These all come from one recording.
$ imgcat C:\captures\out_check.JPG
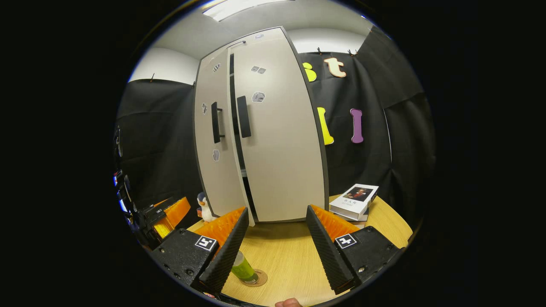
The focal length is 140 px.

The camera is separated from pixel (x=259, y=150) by 37.0 cm.
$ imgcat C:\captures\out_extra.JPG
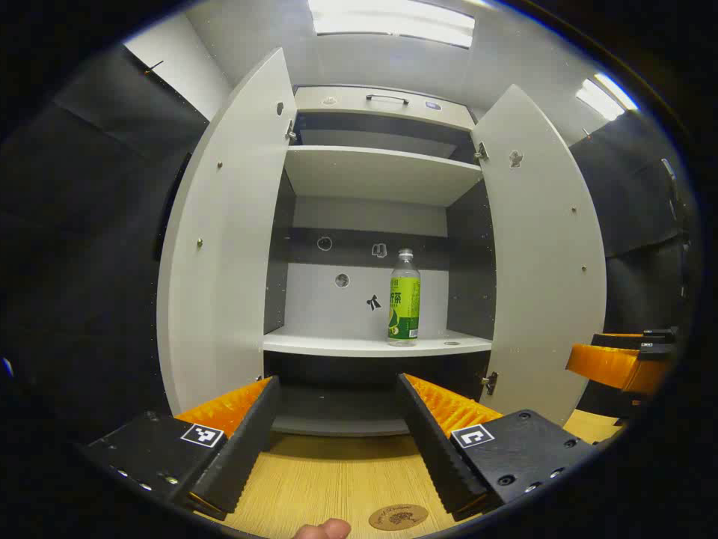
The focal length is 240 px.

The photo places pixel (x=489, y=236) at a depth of 47.0 cm.
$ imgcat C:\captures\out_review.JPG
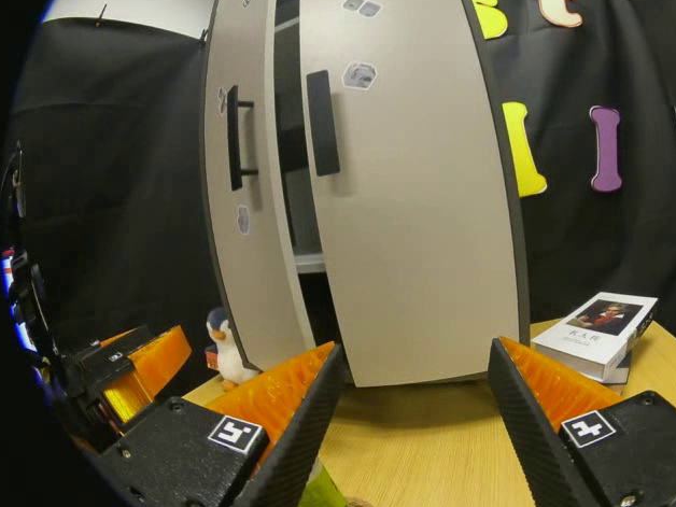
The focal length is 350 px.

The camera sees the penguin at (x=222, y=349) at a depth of 57.8 cm.
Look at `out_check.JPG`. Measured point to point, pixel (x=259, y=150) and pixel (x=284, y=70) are 29.0 cm apart.
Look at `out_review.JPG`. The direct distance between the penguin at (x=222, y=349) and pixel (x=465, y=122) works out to 56.7 cm.
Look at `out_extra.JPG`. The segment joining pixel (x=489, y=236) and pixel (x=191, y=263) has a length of 53.3 cm.
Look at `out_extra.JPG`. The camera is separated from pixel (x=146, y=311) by 55.4 cm.
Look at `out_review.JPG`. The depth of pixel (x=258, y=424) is 9.2 cm.
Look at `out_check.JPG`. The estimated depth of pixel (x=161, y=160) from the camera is 58.0 cm.
